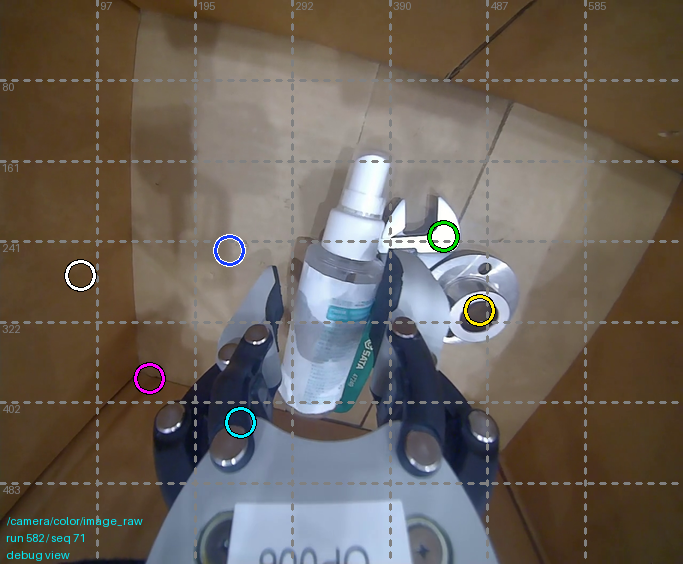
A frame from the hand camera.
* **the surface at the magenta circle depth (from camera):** 7.0 inches
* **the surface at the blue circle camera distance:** 5.6 inches
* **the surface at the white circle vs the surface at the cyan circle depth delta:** 2.2 inches
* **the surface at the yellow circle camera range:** 5.2 inches
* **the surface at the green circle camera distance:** 5.0 inches
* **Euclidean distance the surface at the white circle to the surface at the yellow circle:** 7.8 inches
